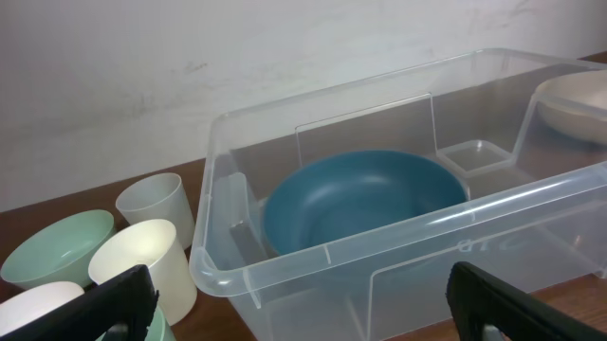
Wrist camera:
Looking at the gripper, is the container located at <446, 110> off to its left or its right? Right, that's it.
After a 14 centimetres push forward along its pointing axis, is the end effector still shy of the container located at <446, 110>? Yes or no? Yes
